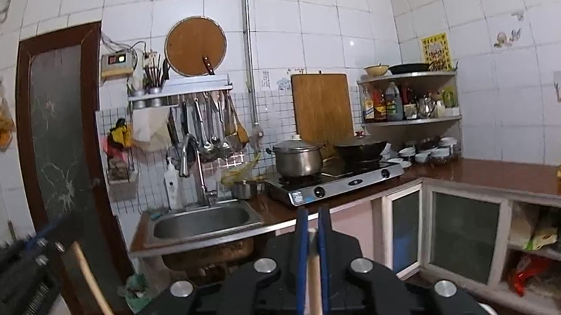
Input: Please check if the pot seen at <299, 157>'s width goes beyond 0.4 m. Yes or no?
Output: No
